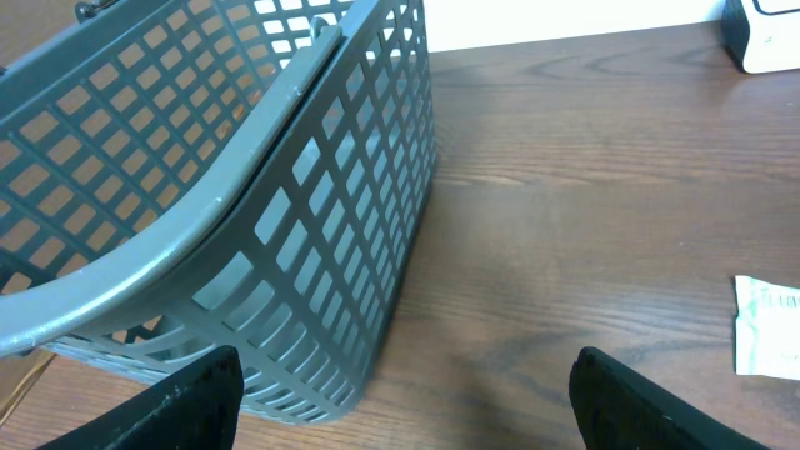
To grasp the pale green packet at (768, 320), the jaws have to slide right.
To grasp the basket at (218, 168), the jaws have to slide left.
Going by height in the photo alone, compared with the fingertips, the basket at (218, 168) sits higher.
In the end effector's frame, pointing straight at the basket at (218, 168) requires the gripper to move up.
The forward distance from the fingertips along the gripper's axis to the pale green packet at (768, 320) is 19 centimetres.
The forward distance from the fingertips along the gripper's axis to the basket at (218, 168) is 6 centimetres.
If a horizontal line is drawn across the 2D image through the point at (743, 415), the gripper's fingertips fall above it.
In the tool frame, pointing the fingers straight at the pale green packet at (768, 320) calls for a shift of 30 centimetres to the right and 14 centimetres down.
